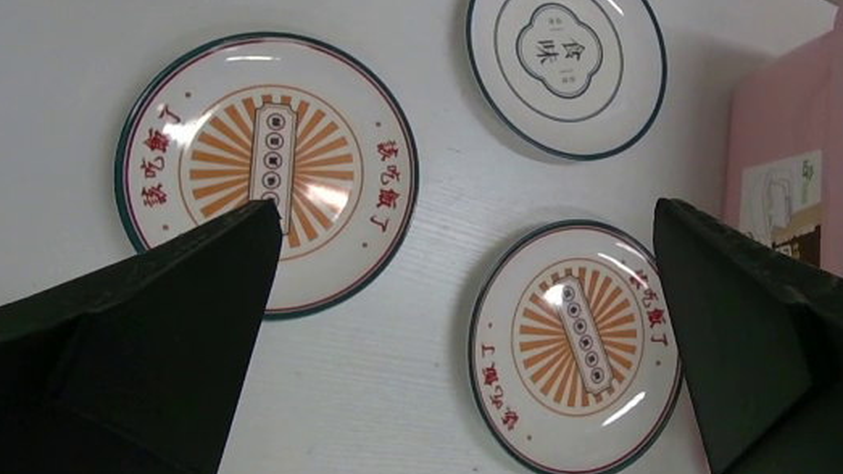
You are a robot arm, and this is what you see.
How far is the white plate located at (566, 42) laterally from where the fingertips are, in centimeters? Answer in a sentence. The side offset from the fingertips to the white plate located at (566, 42) works out to 7.1 cm to the right.
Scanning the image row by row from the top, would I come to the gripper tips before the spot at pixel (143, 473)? Yes.
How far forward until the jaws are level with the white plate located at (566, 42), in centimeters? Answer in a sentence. Ignoring sideways offset, the white plate located at (566, 42) is ahead of the fingertips along the gripper's axis by 30.0 cm.
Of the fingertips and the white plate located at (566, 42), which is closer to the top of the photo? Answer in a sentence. The white plate located at (566, 42) is nearer the top of the photo than the fingertips.
